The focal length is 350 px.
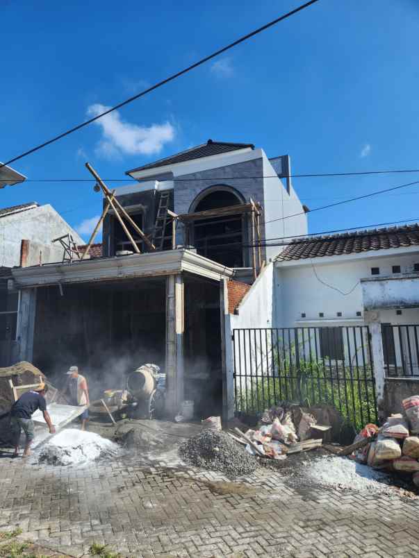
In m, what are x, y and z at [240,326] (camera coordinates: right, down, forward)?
(0.86, 1.31, 9.52)

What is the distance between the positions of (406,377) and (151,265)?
661 centimetres

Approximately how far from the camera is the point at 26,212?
793 inches

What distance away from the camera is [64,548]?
3.54 metres

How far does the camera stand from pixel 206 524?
4.01 m

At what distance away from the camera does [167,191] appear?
50.7 feet

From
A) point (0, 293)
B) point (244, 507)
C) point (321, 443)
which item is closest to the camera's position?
point (244, 507)

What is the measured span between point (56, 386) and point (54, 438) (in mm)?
6086

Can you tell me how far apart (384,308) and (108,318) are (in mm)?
10764

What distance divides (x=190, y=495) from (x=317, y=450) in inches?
108

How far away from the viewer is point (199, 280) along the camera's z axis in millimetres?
11766

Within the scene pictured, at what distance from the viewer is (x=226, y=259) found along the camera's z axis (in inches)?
565

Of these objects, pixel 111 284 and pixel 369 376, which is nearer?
pixel 369 376

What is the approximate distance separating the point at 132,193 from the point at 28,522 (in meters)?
14.0

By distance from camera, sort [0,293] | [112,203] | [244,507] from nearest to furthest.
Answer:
[244,507] < [112,203] < [0,293]

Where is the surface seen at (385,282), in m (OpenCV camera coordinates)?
(5.19, 0.11, 10.22)

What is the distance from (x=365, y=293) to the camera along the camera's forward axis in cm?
1046

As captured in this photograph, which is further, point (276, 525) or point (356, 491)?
point (356, 491)

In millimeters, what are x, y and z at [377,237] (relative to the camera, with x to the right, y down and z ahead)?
(6683, -1671, 13766)

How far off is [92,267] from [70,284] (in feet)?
6.54

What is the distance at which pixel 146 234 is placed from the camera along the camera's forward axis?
15367mm

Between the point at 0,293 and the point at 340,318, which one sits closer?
the point at 340,318

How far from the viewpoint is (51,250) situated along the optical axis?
1375 centimetres
